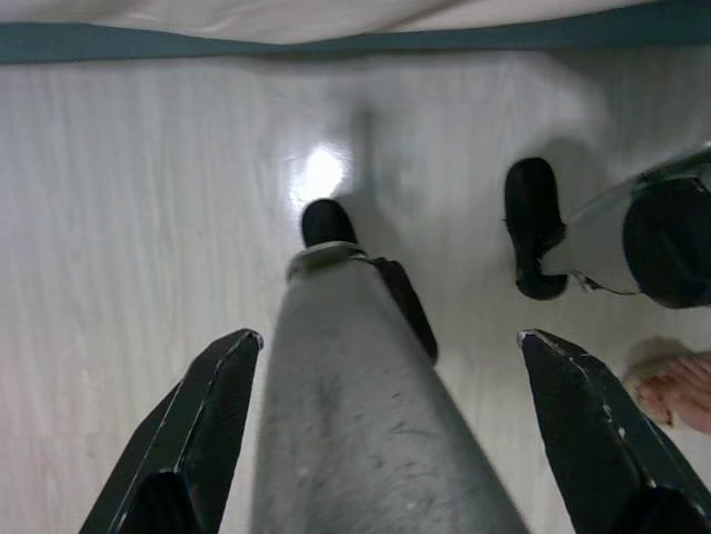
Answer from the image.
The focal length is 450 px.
* **the pale floor seen at (134, 223) camera distance:** 24.5 in
